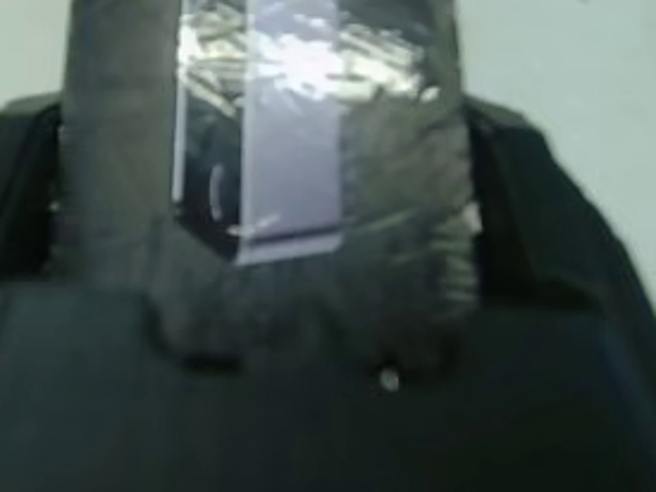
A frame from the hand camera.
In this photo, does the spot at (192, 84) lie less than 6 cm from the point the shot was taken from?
no
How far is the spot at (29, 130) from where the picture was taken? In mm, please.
88 mm
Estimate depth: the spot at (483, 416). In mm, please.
54 mm
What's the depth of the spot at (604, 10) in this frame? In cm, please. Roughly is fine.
23 cm
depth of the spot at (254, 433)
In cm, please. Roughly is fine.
5 cm
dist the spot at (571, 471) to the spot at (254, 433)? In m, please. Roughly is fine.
0.02 m
